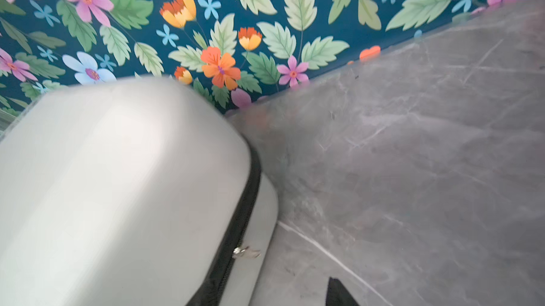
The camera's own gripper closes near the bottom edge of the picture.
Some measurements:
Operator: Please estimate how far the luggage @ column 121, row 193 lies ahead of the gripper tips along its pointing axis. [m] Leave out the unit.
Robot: 0.03
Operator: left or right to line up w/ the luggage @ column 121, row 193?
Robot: left
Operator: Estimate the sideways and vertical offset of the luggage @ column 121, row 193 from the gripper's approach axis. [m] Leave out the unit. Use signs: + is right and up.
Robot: (-0.08, 0.03)
